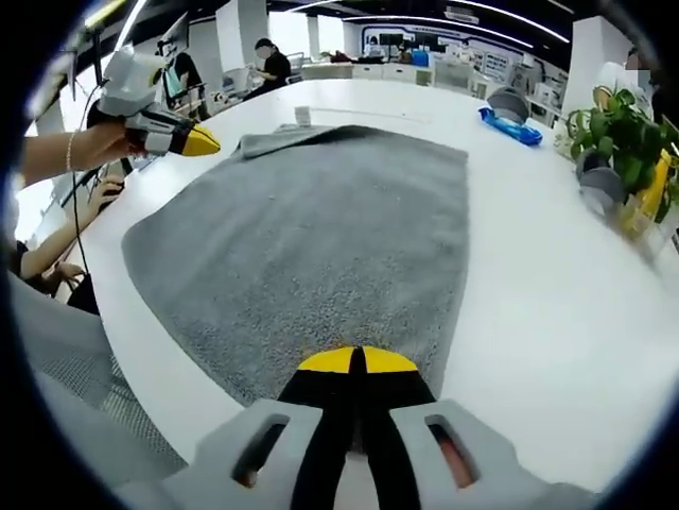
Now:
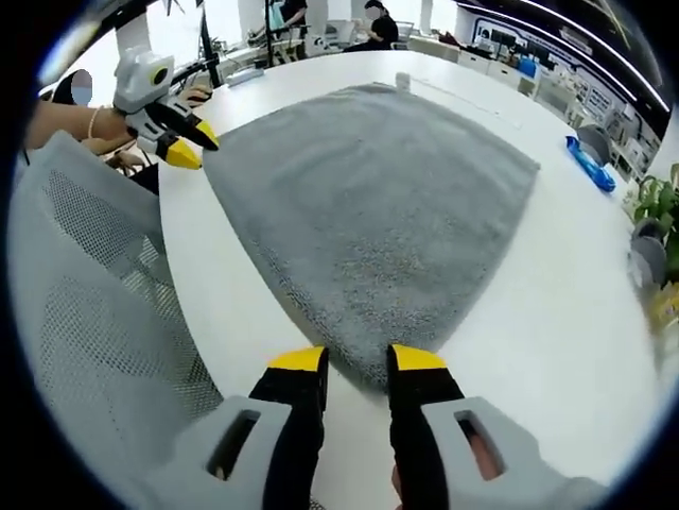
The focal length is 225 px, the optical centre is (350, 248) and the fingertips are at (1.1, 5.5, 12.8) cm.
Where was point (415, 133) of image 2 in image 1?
[327, 169]
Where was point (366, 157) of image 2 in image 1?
[284, 216]
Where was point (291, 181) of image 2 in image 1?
[211, 270]
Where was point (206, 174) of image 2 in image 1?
[133, 283]
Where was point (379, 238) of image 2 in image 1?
[325, 310]
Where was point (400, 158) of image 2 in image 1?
[320, 204]
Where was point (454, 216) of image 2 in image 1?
[398, 248]
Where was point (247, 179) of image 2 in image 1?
[171, 278]
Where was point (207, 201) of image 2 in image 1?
[142, 312]
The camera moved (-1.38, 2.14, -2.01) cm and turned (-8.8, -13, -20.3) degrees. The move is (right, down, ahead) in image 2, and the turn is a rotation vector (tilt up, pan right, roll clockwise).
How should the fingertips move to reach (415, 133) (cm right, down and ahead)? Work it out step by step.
Same point in image 1: (327, 169)
Lens distortion: too large to triangulate
Depth by eye ≈ 24.9 cm
Right of the camera ≈ 8.1 cm
Down from the camera ≈ -14.5 cm
From the fingertips = (right, down, depth) - fingertips = (8.1, -14.5, 24.9) - (1.1, 5.5, 12.8) = (7.0, -20.0, 12.1) cm
Between the fingers? no
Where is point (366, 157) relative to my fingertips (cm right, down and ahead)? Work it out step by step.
Same point in image 1: (284, 216)
Lens distortion: too large to triangulate
Depth by eye ≈ 21.4 cm
Right of the camera ≈ 1.6 cm
Down from the camera ≈ -9.2 cm
From the fingertips = (right, down, depth) - fingertips = (1.6, -9.2, 21.4) - (1.1, 5.5, 12.8) = (0.5, -14.7, 8.6) cm
Between the fingers? no
